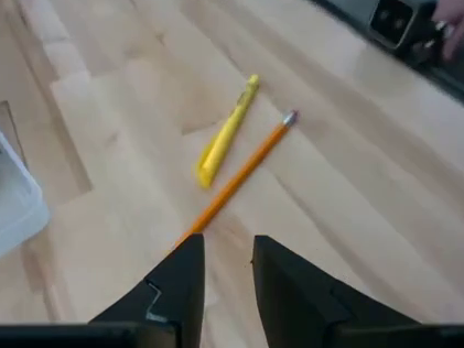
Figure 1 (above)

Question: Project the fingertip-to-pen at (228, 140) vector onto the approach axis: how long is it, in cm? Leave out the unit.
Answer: 21.1

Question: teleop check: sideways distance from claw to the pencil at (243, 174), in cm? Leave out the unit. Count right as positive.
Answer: 2.8

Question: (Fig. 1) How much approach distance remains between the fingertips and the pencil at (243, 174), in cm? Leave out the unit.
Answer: 18.2

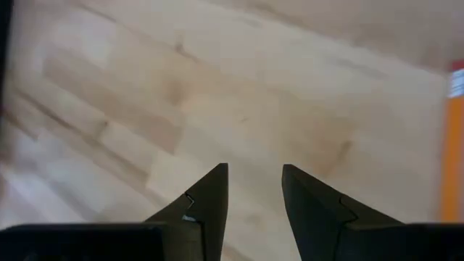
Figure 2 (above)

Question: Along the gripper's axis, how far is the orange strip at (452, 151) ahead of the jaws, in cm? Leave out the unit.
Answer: 3.0

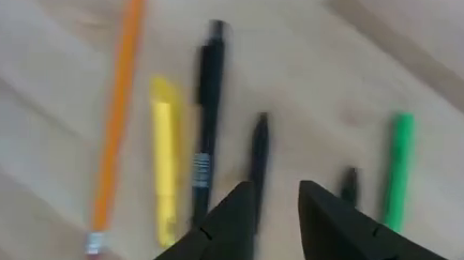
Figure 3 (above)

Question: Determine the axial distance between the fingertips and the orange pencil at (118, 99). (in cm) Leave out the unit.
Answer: 8.3

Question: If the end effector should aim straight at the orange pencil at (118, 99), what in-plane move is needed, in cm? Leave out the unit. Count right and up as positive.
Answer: [-7.9, 1.2]

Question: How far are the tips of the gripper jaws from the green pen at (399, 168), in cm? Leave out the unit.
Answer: 9.1

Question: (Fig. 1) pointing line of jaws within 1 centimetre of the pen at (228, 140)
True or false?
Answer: false

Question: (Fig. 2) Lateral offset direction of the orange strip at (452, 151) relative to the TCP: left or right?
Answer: right

